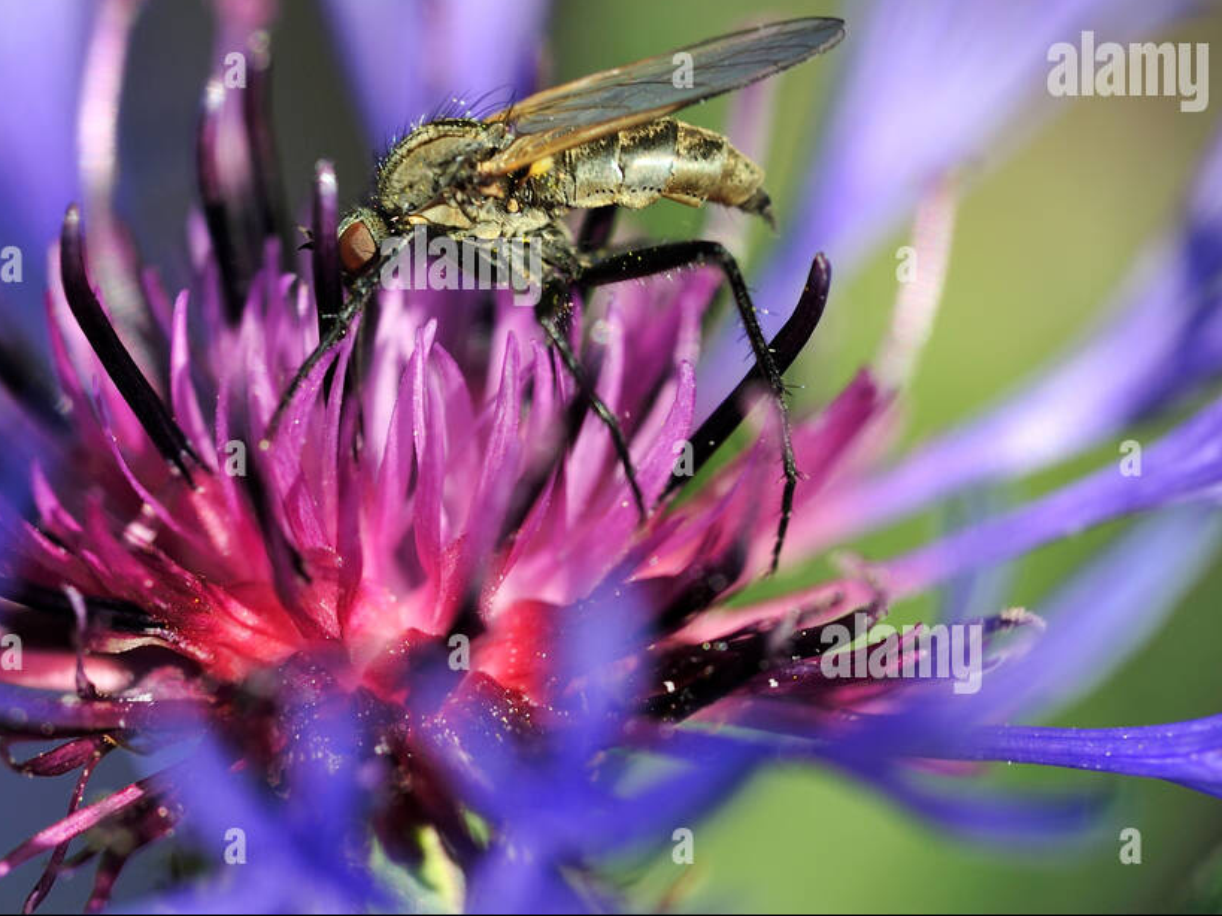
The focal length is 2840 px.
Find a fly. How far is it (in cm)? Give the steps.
Pixel: (596, 176)
Opposite edges: (339, 263), (843, 33)
Size in pixels = sqrt((843 - 339)^2 + (263 - 33)^2) = 554 px
Physical size: about 1.2 cm
Depth = focal length * physical size / size in pixels = 2840 * 1.2 / 554 = 6.2 cm
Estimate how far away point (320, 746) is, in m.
0.057
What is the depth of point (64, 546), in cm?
6.2
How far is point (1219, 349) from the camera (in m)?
0.069
